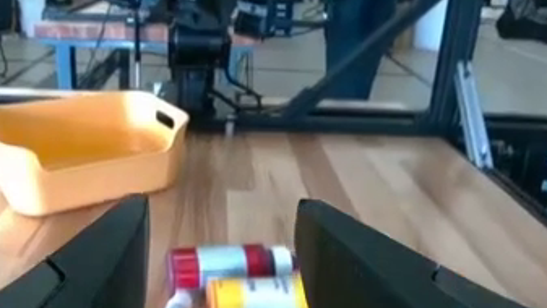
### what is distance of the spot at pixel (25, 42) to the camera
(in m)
4.394 m

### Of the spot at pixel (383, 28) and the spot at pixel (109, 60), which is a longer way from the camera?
the spot at pixel (109, 60)

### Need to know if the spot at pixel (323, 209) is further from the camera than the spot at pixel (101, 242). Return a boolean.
true

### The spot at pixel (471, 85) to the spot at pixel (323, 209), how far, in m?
0.715 m

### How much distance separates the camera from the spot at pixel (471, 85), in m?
0.760 m

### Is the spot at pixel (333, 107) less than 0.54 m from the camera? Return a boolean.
false

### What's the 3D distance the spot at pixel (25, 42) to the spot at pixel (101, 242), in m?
4.945 m

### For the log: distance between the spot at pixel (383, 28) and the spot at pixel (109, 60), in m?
1.701 m

